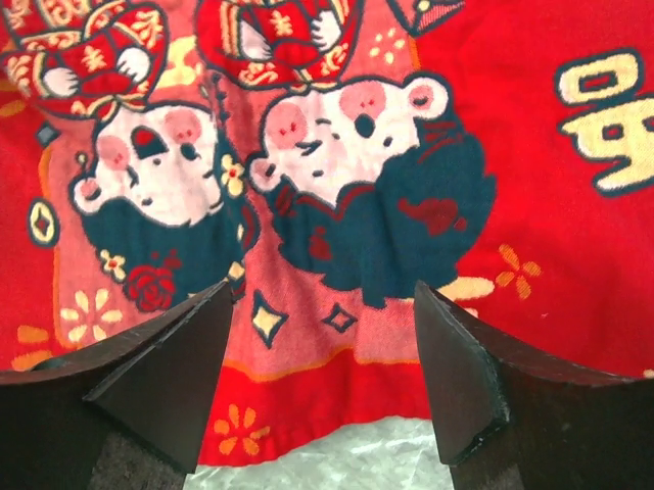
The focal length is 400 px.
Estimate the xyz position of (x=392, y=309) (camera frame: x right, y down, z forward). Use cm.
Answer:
(3.6, 4.2, 25.0)

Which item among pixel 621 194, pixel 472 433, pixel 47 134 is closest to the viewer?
pixel 472 433

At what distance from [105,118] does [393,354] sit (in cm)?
25.6

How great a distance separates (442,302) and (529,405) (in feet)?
0.203

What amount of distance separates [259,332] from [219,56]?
182 mm

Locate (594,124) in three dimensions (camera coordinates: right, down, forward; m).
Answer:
(0.139, -0.064, 0.213)

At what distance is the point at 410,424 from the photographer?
32.0 centimetres

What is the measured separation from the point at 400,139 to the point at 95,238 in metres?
0.219

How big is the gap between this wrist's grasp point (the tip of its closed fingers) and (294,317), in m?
0.113

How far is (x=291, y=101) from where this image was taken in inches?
10.08

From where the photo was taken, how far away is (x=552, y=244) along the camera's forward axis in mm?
216

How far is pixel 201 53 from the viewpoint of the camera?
26.0 cm

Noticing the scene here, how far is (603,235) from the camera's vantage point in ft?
0.686

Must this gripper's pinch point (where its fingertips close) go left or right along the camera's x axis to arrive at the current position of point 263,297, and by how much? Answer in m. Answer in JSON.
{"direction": "left", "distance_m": 0.040}

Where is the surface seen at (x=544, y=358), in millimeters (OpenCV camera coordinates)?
(42, 24, 81)

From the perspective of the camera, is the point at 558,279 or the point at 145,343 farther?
the point at 558,279

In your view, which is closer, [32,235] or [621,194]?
[621,194]

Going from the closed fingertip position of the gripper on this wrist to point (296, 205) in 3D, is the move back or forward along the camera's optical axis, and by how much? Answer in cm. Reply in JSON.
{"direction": "forward", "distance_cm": 10.3}

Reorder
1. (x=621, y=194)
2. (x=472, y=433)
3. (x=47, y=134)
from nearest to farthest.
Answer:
(x=472, y=433) < (x=621, y=194) < (x=47, y=134)

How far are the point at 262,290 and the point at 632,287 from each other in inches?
8.08

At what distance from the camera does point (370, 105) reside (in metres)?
0.249

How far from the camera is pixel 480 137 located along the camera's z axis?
22.7 centimetres

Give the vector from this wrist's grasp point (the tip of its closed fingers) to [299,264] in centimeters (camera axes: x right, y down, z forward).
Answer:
(-1.7, -0.5, 10.4)

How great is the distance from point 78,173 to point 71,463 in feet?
0.889

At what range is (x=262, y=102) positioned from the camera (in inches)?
10.11

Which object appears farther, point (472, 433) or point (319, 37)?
point (319, 37)

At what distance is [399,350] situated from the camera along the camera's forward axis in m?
0.261
